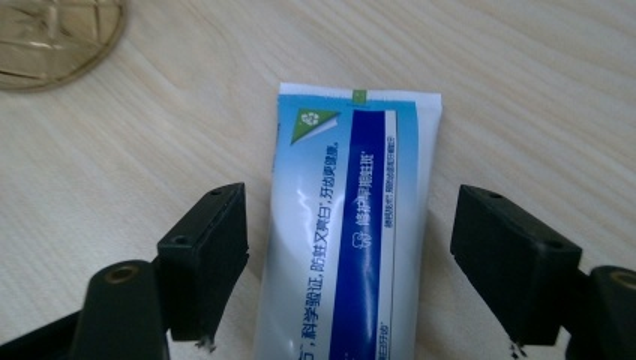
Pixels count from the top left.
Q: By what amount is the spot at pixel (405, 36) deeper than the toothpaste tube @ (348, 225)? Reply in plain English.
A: Roughly 44 millimeters.
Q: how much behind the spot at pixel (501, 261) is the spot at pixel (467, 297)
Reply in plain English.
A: Around 35 millimeters, I think.
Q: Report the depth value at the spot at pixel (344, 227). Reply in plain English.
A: Maybe 91 millimeters.
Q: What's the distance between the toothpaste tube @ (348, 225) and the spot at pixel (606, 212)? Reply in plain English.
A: I get 97 millimeters.
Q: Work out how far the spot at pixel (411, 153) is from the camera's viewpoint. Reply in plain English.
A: Maybe 102 millimeters.
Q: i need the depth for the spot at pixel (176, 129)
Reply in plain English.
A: Approximately 123 millimeters.
